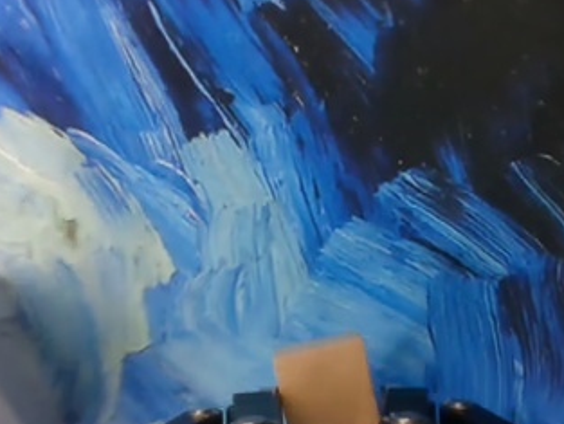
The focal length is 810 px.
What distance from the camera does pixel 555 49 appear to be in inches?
12.15

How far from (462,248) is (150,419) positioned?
0.438 feet

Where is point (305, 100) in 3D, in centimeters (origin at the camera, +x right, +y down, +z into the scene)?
(0.9, -4.3, 31.3)

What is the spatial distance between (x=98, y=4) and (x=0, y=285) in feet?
0.37

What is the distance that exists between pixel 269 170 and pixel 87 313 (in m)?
0.09

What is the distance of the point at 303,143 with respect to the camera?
313 mm

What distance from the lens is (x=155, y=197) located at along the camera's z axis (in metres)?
0.32

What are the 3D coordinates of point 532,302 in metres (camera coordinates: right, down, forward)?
(0.096, 0.035, 0.307)

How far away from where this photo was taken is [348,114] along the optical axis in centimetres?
31.2

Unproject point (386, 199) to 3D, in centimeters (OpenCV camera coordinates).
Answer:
(4.0, -0.5, 31.1)

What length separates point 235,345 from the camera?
0.31m

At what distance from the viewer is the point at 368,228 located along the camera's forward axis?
310 mm

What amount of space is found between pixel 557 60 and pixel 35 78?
20.2 cm

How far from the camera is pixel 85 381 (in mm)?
314

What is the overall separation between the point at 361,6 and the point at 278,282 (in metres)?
0.11

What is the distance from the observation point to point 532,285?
0.31 m

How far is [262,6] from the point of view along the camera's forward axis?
1.034 ft

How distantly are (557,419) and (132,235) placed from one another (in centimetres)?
17.5
